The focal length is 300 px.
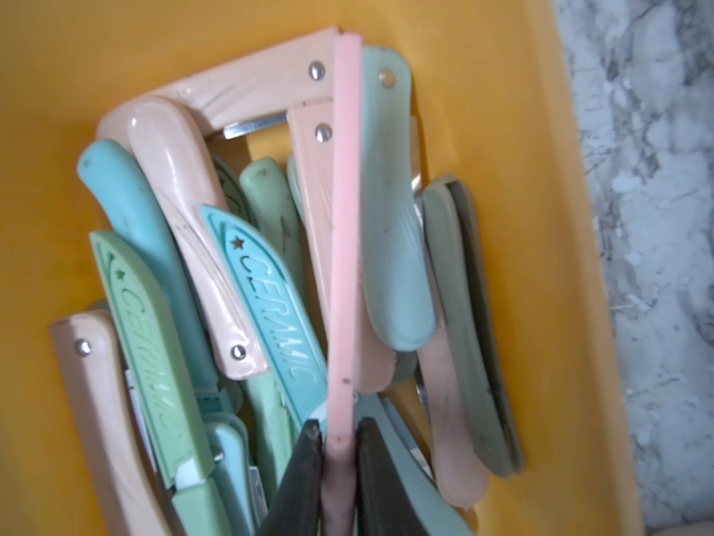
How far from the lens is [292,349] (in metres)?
0.103

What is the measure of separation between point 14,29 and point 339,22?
0.296 ft

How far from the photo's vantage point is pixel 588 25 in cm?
13.5

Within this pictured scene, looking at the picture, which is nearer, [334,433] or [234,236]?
[334,433]

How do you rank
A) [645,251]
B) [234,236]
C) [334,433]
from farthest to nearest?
[645,251]
[234,236]
[334,433]

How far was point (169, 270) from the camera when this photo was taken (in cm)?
9.7

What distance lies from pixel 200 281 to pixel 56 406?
5.8 cm

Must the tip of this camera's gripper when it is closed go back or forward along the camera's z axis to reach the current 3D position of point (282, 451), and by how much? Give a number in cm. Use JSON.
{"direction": "forward", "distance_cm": 1.9}

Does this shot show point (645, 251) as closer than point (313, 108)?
No

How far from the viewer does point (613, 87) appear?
13.8 centimetres

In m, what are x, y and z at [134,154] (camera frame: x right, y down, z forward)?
(-0.075, -0.036, 0.095)

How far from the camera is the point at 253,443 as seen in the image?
0.116 m

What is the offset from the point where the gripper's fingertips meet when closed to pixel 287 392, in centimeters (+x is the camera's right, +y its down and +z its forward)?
(-1.7, -0.9, 0.9)

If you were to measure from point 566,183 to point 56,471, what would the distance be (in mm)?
158

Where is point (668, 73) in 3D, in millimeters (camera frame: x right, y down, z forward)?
(132, -78, 140)

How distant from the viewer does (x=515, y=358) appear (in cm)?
9.8

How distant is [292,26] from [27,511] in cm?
15.9

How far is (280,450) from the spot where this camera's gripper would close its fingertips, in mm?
33

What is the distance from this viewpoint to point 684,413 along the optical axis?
0.154m

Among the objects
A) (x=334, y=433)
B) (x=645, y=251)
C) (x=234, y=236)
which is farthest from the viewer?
(x=645, y=251)

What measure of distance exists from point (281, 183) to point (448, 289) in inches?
2.69

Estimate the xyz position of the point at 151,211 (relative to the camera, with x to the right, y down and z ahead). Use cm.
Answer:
(-6.9, -1.8, 9.5)

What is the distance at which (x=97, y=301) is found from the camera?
106 millimetres

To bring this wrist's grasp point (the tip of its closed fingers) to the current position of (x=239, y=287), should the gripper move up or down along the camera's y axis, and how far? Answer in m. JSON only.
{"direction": "up", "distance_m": 0.044}

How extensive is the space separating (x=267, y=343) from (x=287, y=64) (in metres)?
0.090

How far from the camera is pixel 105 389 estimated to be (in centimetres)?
9.2

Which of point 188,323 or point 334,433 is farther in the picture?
point 188,323
